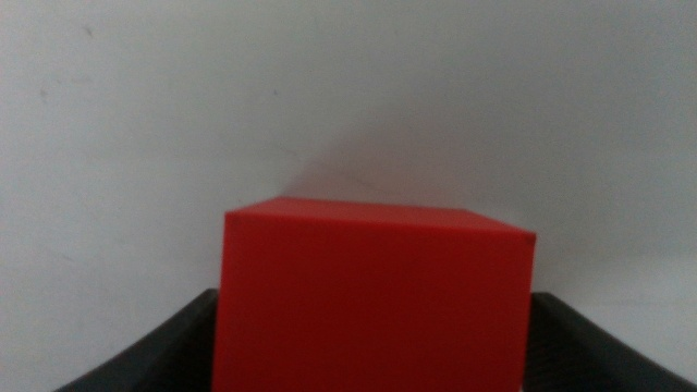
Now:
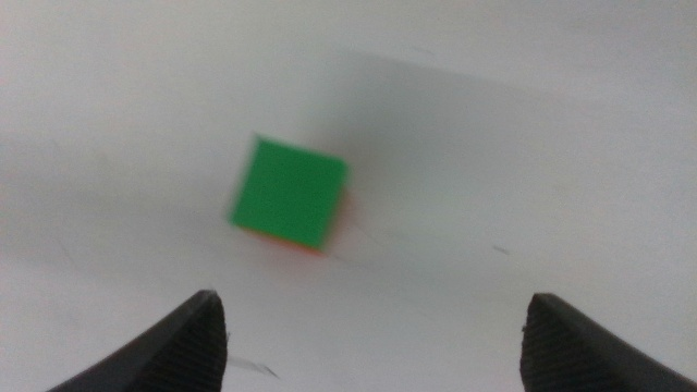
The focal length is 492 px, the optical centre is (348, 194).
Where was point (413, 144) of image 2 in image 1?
[633, 65]
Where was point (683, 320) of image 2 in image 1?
out of view
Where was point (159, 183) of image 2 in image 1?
[18, 338]
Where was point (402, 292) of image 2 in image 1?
out of view
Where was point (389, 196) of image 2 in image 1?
[602, 219]
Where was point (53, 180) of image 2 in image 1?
out of view
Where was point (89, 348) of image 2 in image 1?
out of view
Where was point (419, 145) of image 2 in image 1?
[651, 63]
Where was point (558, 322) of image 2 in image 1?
on the gripper
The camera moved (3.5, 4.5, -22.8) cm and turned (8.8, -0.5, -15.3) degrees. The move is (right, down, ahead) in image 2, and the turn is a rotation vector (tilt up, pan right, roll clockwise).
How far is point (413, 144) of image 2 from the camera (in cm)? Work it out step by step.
Same point in image 1: (633, 65)
Lens distortion: small
Corrected for the turn = (633, 65) rotated by (-8.8, 0.5, 15.3) degrees = (648, 220)
Parallax in x = 648 - 413 = 235 px
Pixels from centre = 648 - 348 = 300 px
Depth = (focal length * move right - pixels from centre * move ahead) / parallax = (492 * 3.5 - 300 * (-22.8)) / 235 = (1722 - (-6840)) / 235 = 8562 / 235 = 36.4 cm
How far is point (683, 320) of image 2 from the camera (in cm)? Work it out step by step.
Same point in image 1: out of view, so can't triangulate
Depth ≈ 34.6 cm
